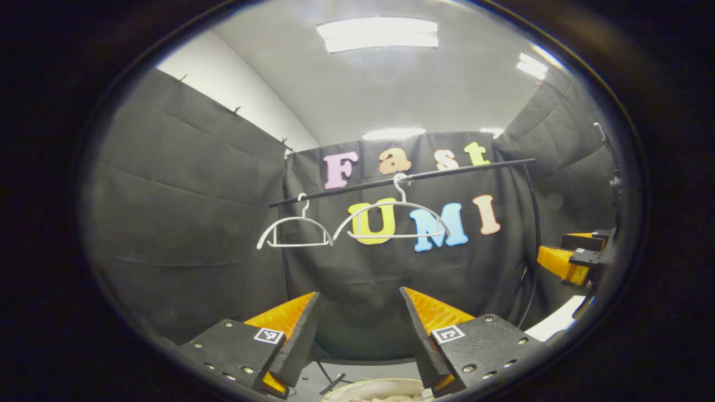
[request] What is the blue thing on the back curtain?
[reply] A letter M
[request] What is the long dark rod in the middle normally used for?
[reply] It is used for hanging up clothes.
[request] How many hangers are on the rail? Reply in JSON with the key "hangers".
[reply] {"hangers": 2}
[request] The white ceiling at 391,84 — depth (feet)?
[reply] Approximately 7 ft.
